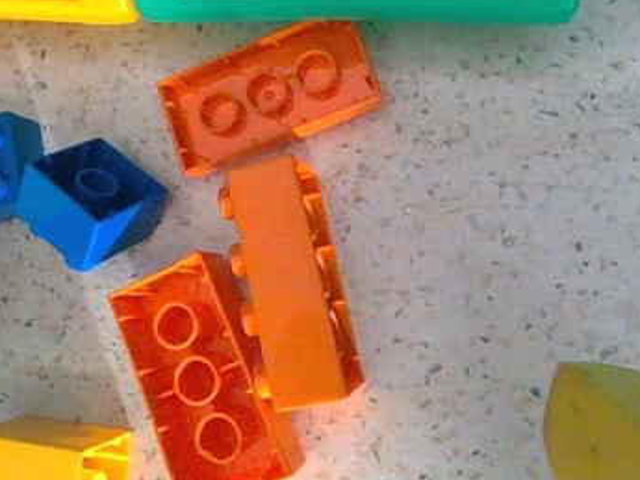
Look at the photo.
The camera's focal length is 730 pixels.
**Suppose a calibration error shifted a marker from the blue brick at (x=89, y=201) to the orange brick at (x=299, y=80). In which direction is the shift, right or left?
[a] left [b] right**
b

**To shift a zoomed-in viewing window from the blue brick at (x=89, y=201) over to the orange brick at (x=299, y=80), would the window move left or right?
[a] right [b] left**
a

**To drag a selection box from the center of the orange brick at (x=299, y=80) to the center of the blue brick at (x=89, y=201) in top-origin pixel coordinates, would the y displacement be negative or positive?
[a] positive [b] negative**
a

